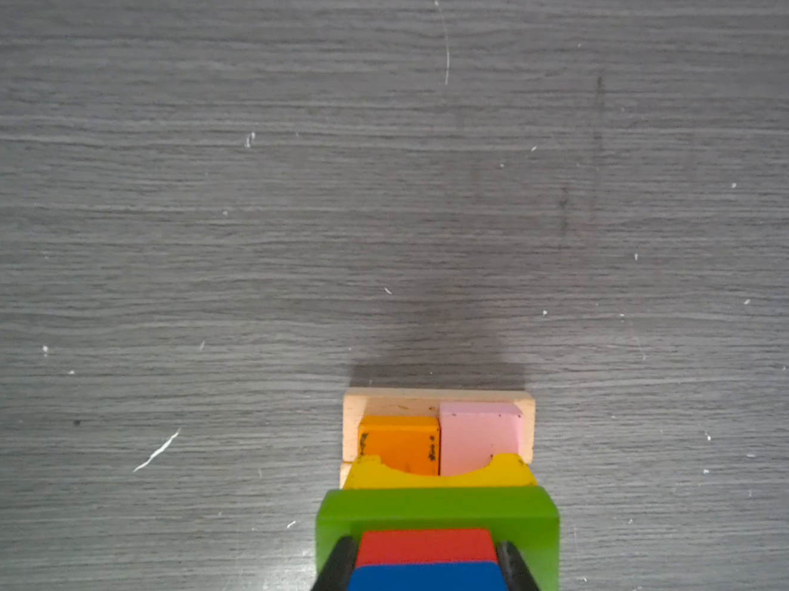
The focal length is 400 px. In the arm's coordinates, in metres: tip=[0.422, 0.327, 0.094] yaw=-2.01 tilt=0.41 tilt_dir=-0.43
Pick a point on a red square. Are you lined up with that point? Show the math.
Red square: pixel (426, 553)
Where the gripper would land: (434, 560)
Offset right in the picture ≈ -0.002 m
Offset up in the picture ≈ 0.007 m
Picture right, in the arm's axes = (cos(yaw), sin(yaw)) = (cos(-2.01), sin(-2.01)) = (-0.425, -0.905)
Picture up, in the arm's axes = (-sin(yaw), cos(yaw)) = (0.905, -0.425)
Move = offset right * picture right + offset up * picture up = -0.002 * (-0.425, -0.905) + 0.007 * (0.905, -0.425) = (0.007, -0.001) m
New position = tip + move = (0.422, 0.327) + (0.007, -0.001) = (0.429, 0.326) m
Length of the move = sqrt(0.007^2 + (-0.001)^2) = 0.007 m
Lined up (within 0.02 m)? 0.007 < 0.02, so yes
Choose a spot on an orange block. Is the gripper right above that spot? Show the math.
Orange block: pixel (399, 445)
Where the gripper would land: (434, 560)
Offset right in the picture ≈ -0.013 m
Offset up in the picture ≈ 0.011 m
Picture right, in the arm's axes = (cos(yaw), sin(yaw)) = (cos(-2.01), sin(-2.01)) = (-0.425, -0.905)
Picture up, in the arm's axes = (-sin(yaw), cos(yaw)) = (0.905, -0.425)
Move = offset right * picture right + offset up * picture up = -0.013 * (-0.425, -0.905) + 0.011 * (0.905, -0.425) = (0.015, 0.007) m
New position = tip + move = (0.422, 0.327) + (0.015, 0.007) = (0.437, 0.334) m
Length of the move = sqrt(0.015^2 + 0.007^2) = 0.017 m
Lined up (within 0.02 m)? 0.017 < 0.02, so yes
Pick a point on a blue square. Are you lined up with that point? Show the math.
Blue square: pixel (426, 590)
Where the gripper would land: (434, 560)
Offset right in the picture ≈ -0.002 m
Offset up in the picture ≈ 0.006 m, ignoring height (the point only appears below the landing spot because of the viewpoint)
Picture right, in the arm's axes = (cos(yaw), sin(yaw)) = (cos(-2.01), sin(-2.01)) = (-0.425, -0.905)
Picture up, in the arm's axes = (-sin(yaw), cos(yaw)) = (0.905, -0.425)
Move = offset right * picture right + offset up * picture up = -0.002 * (-0.425, -0.905) + 0.006 * (0.905, -0.425) = (0.006, -0.001) m
New position = tip + move = (0.422, 0.327) + (0.006, -0.001) = (0.428, 0.326) m
Length of the move = sqrt(0.006^2 + (-0.001)^2) = 0.006 m
Lined up (within 0.02 m)? 0.006 < 0.02, so yes
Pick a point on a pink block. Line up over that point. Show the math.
Pink block: pixel (479, 435)
Where the gripper would land: (434, 560)
Offset right in the picture ≈ 0.015 m
Offset up in the picture ≈ 0.014 m
Picture right, in the arm's axes = (cos(yaw), sin(yaw)) = (cos(-2.01), sin(-2.01)) = (-0.425, -0.905)
Picture up, in the arm's axes = (-sin(yaw), cos(yaw)) = (0.905, -0.425)
Move = offset right * picture right + offset up * picture up = 0.015 * (-0.425, -0.905) + 0.014 * (0.905, -0.425) = (0.006, -0.020) m
New position = tip + move = (0.422, 0.327) + (0.006, -0.020) = (0.428, 0.307) m
Length of the move = sqrt(0.006^2 + (-0.020)^2) = 0.021 m
Lined up already (within 0.02 m)? 0.021 >= 0.02, so no
